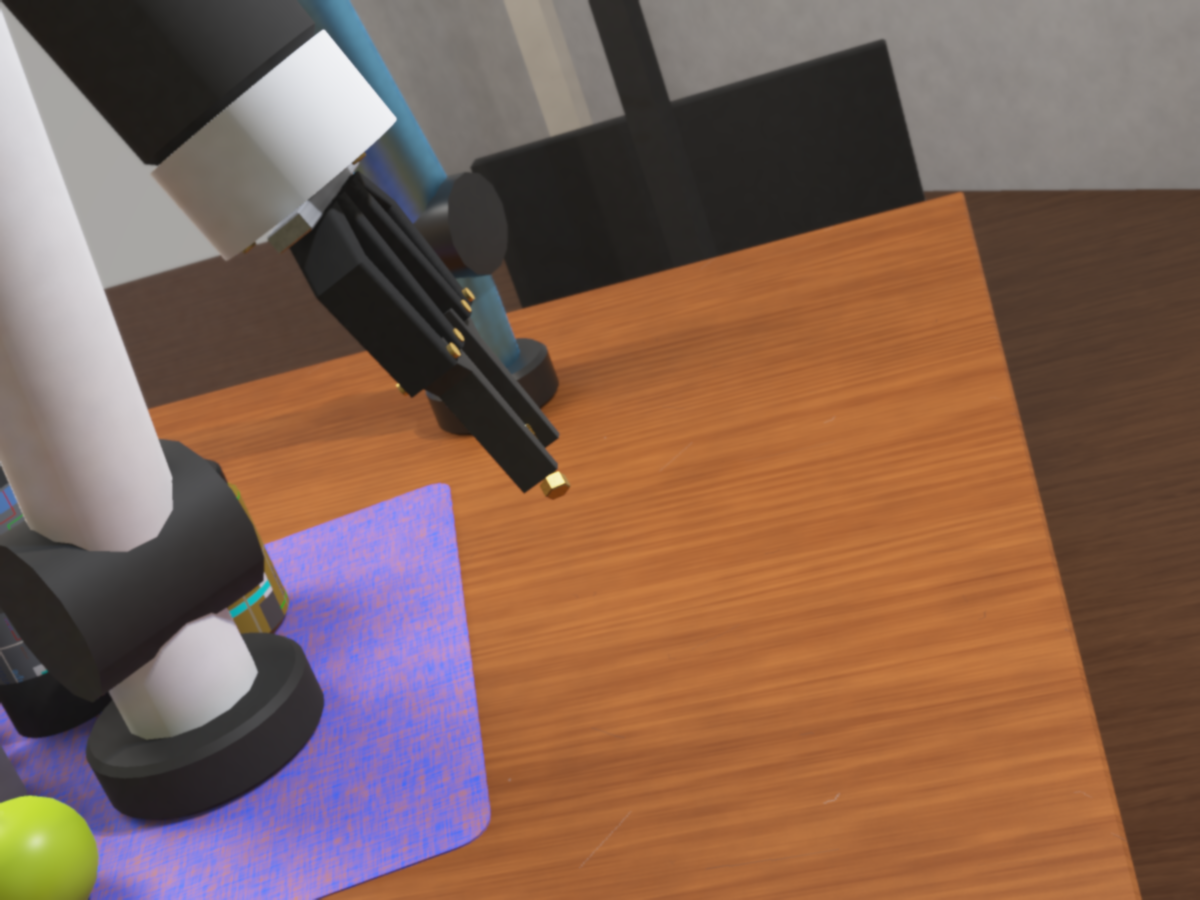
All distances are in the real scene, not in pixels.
Euclidean distance the spot at pixel <271, 722> to the spot at pixel <158, 81>: 45cm
how much farther the spot at pixel <641, 360> is than the spot at pixel <271, 722>: 37cm
the spot at pixel <907, 432> to the spot at pixel <641, 360> straight line: 29cm
